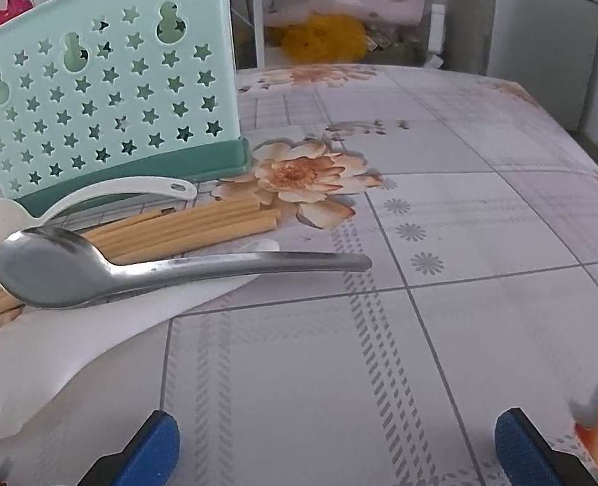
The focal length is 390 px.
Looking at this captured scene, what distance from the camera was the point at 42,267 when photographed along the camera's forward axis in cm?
15.9

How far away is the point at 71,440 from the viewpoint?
0.111 meters

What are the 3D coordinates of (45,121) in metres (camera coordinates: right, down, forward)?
(-0.165, -0.085, 0.205)

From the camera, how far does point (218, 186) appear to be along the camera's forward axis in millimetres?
245

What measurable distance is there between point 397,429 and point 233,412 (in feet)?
0.180

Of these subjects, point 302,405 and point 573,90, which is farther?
point 573,90

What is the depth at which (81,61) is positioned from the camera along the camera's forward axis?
189 mm

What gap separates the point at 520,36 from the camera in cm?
136.8

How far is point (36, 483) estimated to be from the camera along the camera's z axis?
0.313 feet

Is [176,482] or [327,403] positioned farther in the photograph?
[327,403]

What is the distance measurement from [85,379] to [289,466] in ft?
0.298

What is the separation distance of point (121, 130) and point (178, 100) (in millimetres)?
41

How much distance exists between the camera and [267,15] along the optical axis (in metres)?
1.797

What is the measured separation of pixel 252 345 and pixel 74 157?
0.185m

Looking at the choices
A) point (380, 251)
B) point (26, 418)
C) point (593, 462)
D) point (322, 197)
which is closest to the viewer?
point (593, 462)

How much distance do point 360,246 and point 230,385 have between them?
0.300ft

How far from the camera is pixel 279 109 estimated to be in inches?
14.12

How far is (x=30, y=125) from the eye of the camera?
8.00 inches

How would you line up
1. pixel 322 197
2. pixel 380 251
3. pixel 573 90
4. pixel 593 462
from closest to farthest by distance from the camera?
pixel 593 462 → pixel 380 251 → pixel 322 197 → pixel 573 90

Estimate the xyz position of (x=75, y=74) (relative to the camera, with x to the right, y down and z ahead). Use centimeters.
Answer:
(-13.6, -10.8, 19.2)

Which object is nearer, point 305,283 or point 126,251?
point 305,283

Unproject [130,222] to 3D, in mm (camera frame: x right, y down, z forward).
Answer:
(-97, -14, 210)
